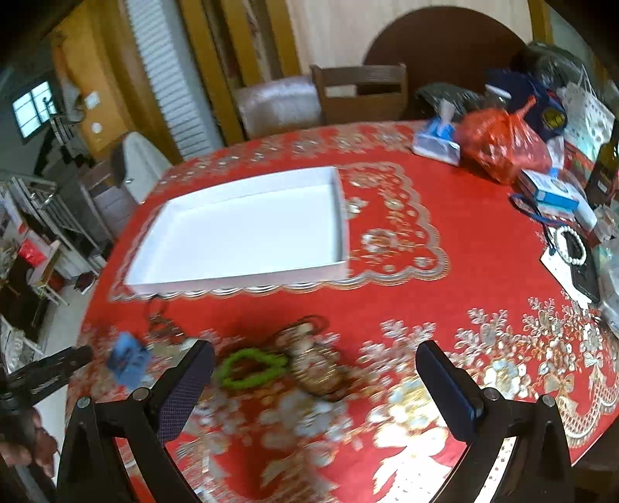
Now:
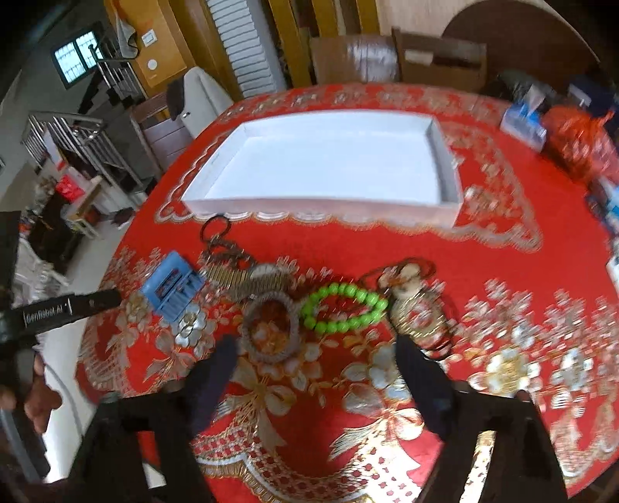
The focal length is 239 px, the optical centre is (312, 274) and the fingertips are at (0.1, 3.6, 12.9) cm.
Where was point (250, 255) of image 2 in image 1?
[182, 329]
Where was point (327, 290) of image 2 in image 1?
[237, 355]
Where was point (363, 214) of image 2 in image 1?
[265, 284]
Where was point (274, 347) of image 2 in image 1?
[206, 403]
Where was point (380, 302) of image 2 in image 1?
[280, 360]
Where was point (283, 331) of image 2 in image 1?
[211, 390]
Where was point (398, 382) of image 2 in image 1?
[305, 422]
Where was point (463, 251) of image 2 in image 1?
[360, 297]
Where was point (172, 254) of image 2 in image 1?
[125, 333]
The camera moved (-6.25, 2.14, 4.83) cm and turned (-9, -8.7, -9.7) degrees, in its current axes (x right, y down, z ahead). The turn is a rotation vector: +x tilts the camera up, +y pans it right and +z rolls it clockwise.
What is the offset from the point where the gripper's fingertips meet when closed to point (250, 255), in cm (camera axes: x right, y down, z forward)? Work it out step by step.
In image 1: (182, 329)
Lens distortion: too large to triangulate
Depth ~ 24.1 cm
Right of the camera ~ -6.4 cm
Down from the camera ~ -2.0 cm
Offset = (right, down, depth) - fingertips = (-6.4, -2.0, 24.1) - (0.1, 3.6, 12.9) = (-6.5, -5.6, 11.2) cm
Between the fingers? no
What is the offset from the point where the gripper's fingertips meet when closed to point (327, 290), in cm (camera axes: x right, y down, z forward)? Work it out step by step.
In image 1: (237, 355)
Lens distortion: too large to triangulate
Depth ~ 20.3 cm
Right of the camera = (x - centre x) * depth / focal length = (327 - 312) * 20.3 / 239 = 1.3 cm
Down from the camera = (y - centre y) * depth / focal length = (290 - 274) * 20.3 / 239 = 1.4 cm
Offset = (right, down, depth) - fingertips = (1.3, 1.4, 20.3) - (0.1, 3.6, 12.9) = (1.2, -2.2, 7.4) cm
Between the fingers? no
